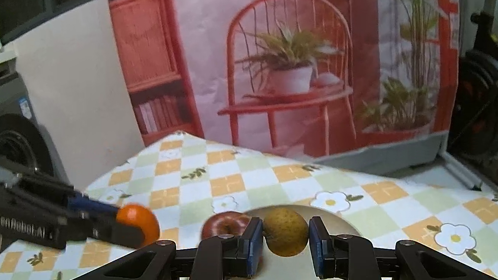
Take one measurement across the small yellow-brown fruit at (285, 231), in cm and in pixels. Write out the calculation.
True size ≈ 2.5 cm
Opposite edges: (285, 208), (285, 256)
Size in pixels = 256 − 208 = 48 px
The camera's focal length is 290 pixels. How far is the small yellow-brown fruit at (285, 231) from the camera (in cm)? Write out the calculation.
Distance = focal length × true size ÷ size in pixels = 290 × 2.5 ÷ 48 = 15.1 cm
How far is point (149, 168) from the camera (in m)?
0.546
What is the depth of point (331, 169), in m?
0.488
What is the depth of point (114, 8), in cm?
66.3
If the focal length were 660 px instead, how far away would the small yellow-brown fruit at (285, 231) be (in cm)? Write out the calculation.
Distance = focal length × true size ÷ size in pixels = 660 × 2.5 ÷ 48 = 34.4 cm
